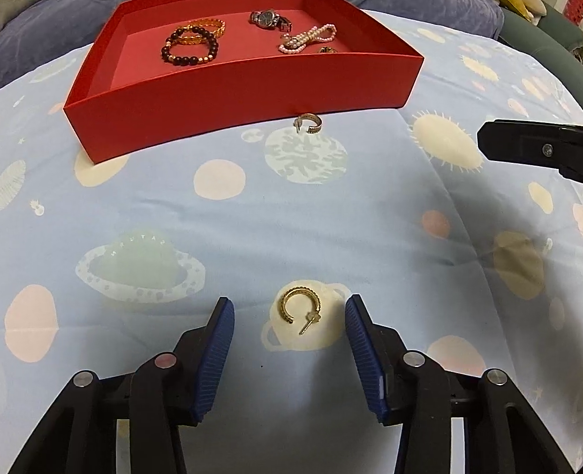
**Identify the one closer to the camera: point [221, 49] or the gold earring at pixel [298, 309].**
The closer one is the gold earring at pixel [298, 309].

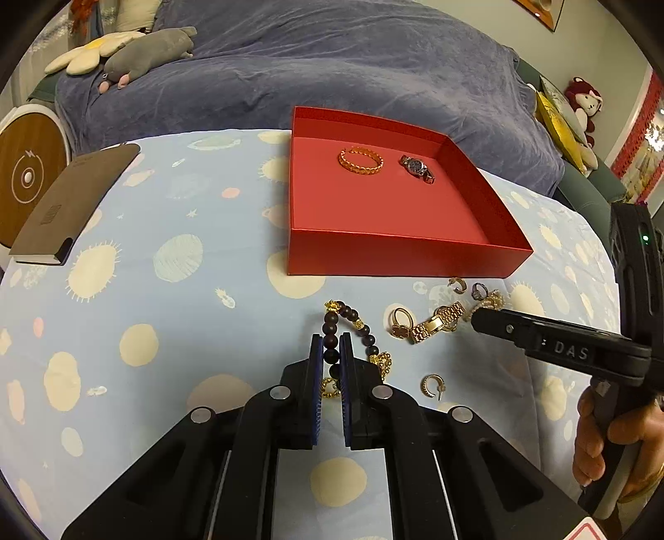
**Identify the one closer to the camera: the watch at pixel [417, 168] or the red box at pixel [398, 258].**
The closer one is the red box.

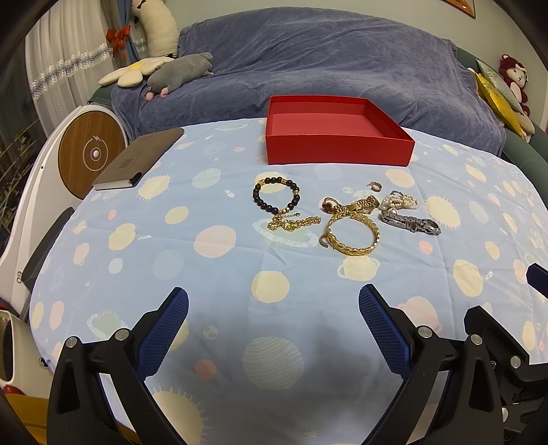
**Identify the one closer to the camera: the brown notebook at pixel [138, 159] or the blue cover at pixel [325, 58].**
The closer one is the brown notebook.

